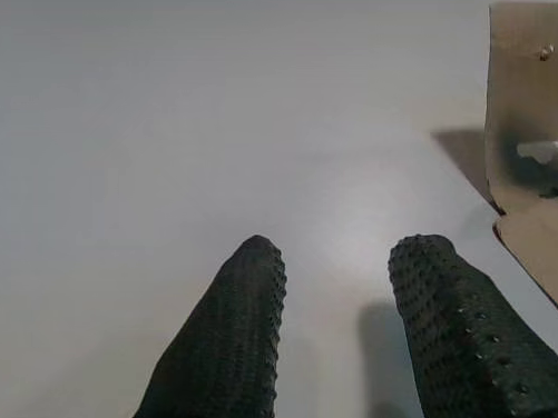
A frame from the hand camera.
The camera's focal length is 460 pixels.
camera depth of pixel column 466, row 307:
0.068 m
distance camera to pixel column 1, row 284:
0.149 m
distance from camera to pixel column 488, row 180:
0.195 m
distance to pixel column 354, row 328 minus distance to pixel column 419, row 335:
0.056 m
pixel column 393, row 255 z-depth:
0.110 m
